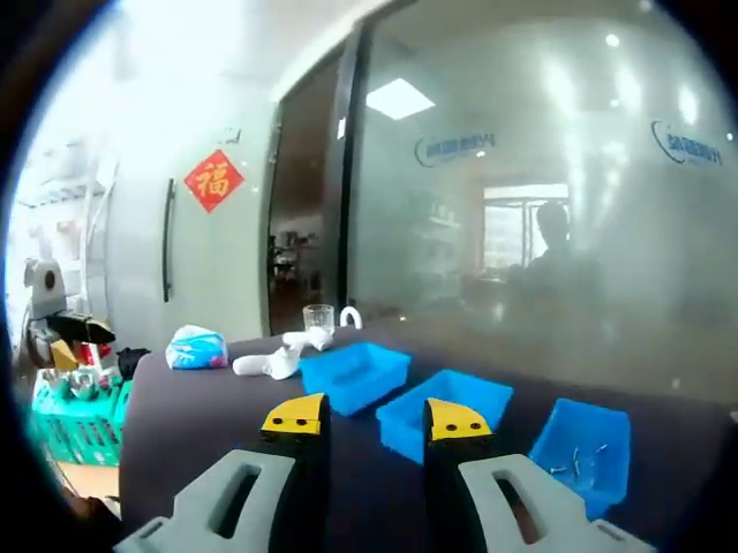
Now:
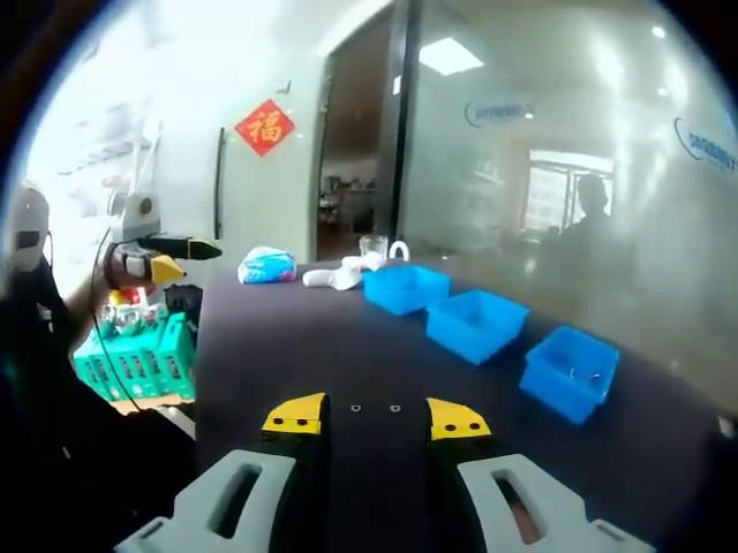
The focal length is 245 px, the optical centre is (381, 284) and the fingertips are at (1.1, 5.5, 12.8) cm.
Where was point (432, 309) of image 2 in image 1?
[386, 415]
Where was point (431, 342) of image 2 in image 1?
[390, 455]
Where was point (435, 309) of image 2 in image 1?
[390, 415]
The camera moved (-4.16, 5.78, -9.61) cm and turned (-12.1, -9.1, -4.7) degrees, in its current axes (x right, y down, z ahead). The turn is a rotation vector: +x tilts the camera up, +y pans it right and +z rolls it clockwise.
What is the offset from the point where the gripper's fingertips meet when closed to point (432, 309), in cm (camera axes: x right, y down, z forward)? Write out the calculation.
In image 1: (386, 415)
Lens distortion: too large to triangulate
Depth ≈ 37.1 cm
Right of the camera ≈ 7.9 cm
Down from the camera ≈ 3.9 cm
From the fingertips = (right, down, depth) - fingertips = (7.9, 3.9, 37.1) - (1.1, 5.5, 12.8) = (6.8, -1.6, 24.3) cm
Between the fingers? no
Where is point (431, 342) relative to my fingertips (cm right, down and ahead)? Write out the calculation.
In image 1: (390, 455)
Lens distortion: too large to triangulate
Depth ≈ 36.4 cm
Right of the camera ≈ 7.7 cm
Down from the camera ≈ 9.0 cm
From the fingertips = (right, down, depth) - fingertips = (7.7, 9.0, 36.4) - (1.1, 5.5, 12.8) = (6.6, 3.5, 23.6) cm
Between the fingers? no
